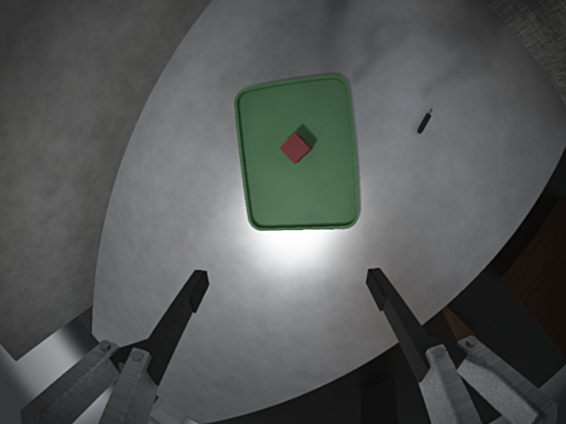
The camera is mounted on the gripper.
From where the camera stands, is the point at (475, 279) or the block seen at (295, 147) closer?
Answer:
It's the block seen at (295, 147).
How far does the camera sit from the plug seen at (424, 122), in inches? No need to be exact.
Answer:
It's about 12 in away.
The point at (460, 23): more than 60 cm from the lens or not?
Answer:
No
